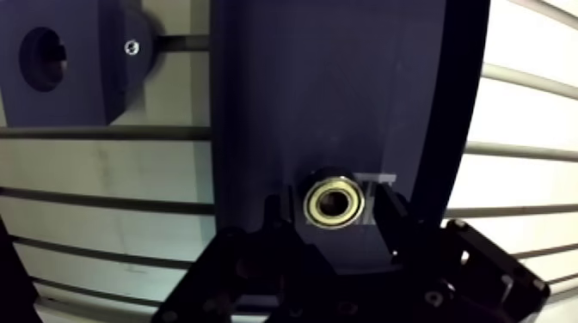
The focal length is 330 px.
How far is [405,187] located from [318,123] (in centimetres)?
6.7

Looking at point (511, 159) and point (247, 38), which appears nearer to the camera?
point (247, 38)

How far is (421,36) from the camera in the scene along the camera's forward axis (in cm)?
14.7

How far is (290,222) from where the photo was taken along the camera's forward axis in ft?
0.449

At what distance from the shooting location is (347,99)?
16.3 centimetres

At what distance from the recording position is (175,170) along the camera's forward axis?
188 mm

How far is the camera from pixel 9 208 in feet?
0.667

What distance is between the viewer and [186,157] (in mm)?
184

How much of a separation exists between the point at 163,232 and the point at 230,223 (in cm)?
5.3

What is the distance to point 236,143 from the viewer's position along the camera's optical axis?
0.174m

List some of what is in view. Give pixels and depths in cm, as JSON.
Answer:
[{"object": "bearing", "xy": [335, 202], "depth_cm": 18.6}, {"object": "dark rectangular holder block", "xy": [327, 85], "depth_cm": 16.0}, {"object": "housing", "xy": [55, 61], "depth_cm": 15.2}]

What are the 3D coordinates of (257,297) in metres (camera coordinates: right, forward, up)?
(-0.012, 0.200, -0.085)

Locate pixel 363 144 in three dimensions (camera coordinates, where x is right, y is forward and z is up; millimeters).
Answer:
(47, 174, 11)

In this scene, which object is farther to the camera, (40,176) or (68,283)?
(68,283)

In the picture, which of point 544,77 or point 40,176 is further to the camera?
point 40,176

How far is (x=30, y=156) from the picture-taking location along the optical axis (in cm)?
18.3

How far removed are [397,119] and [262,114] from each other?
72 millimetres

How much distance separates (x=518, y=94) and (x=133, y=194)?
0.254 metres
